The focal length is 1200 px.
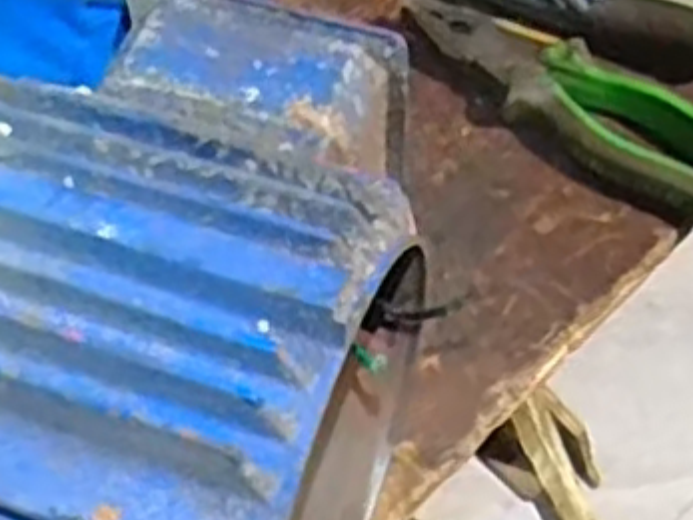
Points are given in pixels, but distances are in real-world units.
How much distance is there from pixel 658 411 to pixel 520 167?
2.307 feet

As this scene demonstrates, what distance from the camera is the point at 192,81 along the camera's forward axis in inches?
15.53

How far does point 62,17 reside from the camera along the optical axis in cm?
49.1

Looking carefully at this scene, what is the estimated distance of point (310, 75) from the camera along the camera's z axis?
15.46 inches

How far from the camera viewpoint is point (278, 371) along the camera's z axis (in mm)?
301

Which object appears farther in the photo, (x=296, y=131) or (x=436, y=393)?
(x=436, y=393)

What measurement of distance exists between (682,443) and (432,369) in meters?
0.749

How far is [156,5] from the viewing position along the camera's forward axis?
414 millimetres

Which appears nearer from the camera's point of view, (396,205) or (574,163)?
(396,205)

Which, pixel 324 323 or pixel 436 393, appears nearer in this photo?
pixel 324 323

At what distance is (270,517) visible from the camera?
297mm

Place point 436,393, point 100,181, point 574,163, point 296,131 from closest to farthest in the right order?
point 100,181 → point 296,131 → point 436,393 → point 574,163

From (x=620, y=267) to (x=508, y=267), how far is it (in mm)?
46

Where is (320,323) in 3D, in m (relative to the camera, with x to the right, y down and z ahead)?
(-0.007, 0.016, 0.299)

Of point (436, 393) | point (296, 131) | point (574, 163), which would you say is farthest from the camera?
point (574, 163)

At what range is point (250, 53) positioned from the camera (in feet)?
1.307

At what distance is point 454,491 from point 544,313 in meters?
0.654

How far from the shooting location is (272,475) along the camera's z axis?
0.296m

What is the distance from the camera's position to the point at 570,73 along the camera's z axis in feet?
1.757

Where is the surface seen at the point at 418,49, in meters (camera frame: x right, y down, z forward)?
(0.034, -0.099, 0.563)

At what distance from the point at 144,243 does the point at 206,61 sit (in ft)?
0.360

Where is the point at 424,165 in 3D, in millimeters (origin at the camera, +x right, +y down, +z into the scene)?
(35, -43, 537)

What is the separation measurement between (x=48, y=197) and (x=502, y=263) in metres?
0.233
